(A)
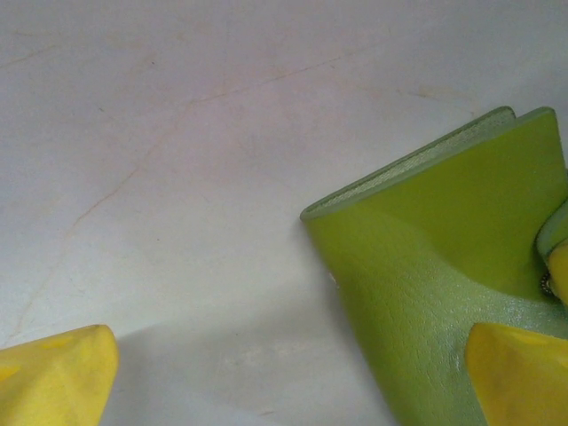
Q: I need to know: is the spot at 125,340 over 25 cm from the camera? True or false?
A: False
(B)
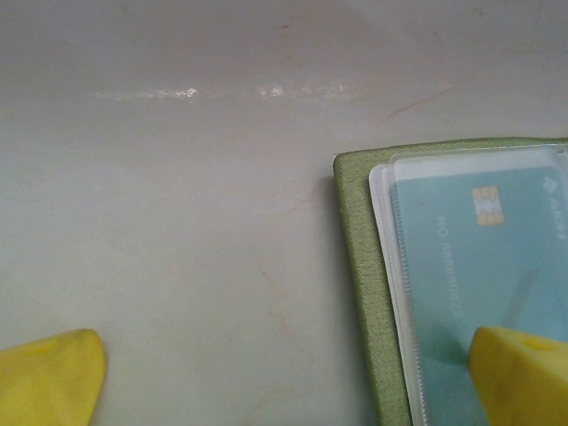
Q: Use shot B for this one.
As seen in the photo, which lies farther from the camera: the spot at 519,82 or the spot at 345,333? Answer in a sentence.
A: From the camera's viewpoint, the farther of the spot at 519,82 and the spot at 345,333 is the spot at 519,82.
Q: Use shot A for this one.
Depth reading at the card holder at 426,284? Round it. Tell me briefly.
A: The depth of the card holder at 426,284 is 10 cm.
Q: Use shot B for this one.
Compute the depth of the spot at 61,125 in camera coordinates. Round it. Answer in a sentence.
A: The estimated depth of the spot at 61,125 from the camera is 10 cm.
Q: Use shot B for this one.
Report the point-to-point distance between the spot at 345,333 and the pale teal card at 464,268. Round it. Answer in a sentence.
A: The straight-line distance between the spot at 345,333 and the pale teal card at 464,268 is 4 cm.
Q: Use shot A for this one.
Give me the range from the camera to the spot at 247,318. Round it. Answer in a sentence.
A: Looking through the camera, the spot at 247,318 is about 11 cm away.
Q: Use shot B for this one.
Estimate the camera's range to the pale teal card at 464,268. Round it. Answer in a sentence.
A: Relative to the camera, the pale teal card at 464,268 sits at a depth of 10 cm.
